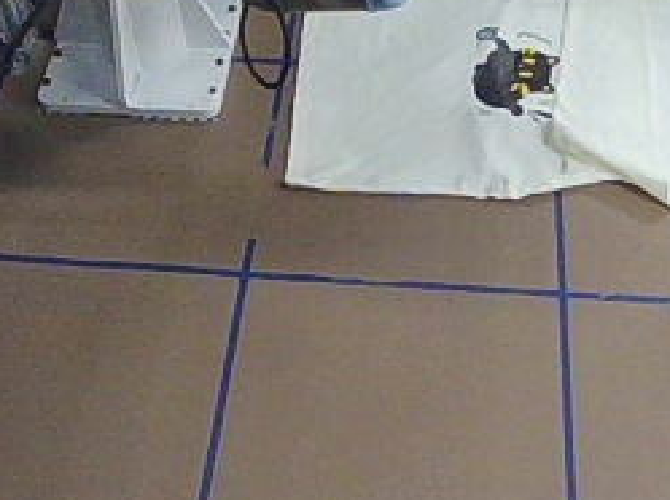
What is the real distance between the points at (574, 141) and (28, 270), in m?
0.74
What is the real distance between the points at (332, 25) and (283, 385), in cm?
63.9
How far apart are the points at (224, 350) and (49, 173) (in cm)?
38.7
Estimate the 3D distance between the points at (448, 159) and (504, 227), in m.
0.14
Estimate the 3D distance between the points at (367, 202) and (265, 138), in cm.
18.8
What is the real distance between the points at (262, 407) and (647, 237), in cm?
54.5
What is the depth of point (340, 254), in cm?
127.2
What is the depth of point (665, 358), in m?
1.19
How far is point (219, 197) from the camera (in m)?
1.33
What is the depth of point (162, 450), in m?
1.11
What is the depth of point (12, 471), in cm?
109.5
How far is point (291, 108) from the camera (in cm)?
141.8
